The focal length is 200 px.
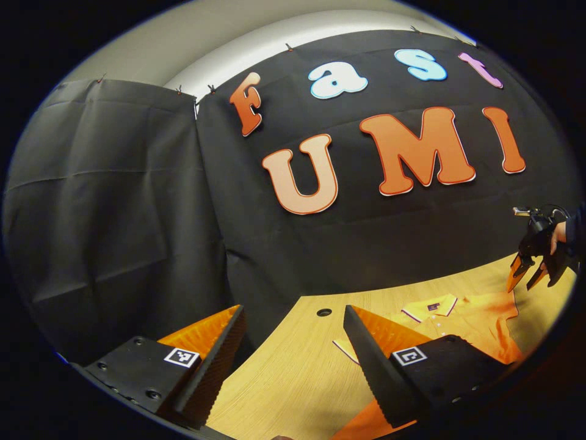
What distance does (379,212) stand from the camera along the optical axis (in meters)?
0.64

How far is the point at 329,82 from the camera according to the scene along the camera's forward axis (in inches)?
23.08

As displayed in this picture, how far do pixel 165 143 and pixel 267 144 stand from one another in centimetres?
46.8

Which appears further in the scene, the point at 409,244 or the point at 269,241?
the point at 269,241

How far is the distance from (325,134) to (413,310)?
754mm

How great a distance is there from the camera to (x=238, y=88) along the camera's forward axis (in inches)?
29.91

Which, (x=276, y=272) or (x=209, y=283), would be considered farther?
(x=276, y=272)

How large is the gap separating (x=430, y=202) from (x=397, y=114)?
1.222ft

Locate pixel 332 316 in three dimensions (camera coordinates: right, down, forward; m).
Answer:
(0.140, 0.379, 0.594)

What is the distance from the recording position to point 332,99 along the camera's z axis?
0.60 meters

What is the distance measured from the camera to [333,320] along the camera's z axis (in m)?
0.57

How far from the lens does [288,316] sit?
0.65m

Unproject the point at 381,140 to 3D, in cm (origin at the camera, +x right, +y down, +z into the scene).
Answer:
(30.6, -31.4, 57.4)

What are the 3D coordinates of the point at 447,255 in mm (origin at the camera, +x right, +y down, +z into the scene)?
(592, 151, 562)

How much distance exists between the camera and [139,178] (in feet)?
1.79

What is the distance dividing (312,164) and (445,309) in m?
0.73

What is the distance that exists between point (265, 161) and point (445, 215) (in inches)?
29.13

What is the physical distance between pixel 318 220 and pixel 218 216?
0.45 meters

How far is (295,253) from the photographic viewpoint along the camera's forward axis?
803mm

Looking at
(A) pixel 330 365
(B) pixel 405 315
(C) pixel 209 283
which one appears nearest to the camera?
(A) pixel 330 365

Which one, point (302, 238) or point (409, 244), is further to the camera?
point (302, 238)

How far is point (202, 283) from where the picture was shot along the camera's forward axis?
2.211ft

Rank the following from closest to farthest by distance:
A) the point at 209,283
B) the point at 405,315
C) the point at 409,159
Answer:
the point at 405,315
the point at 409,159
the point at 209,283
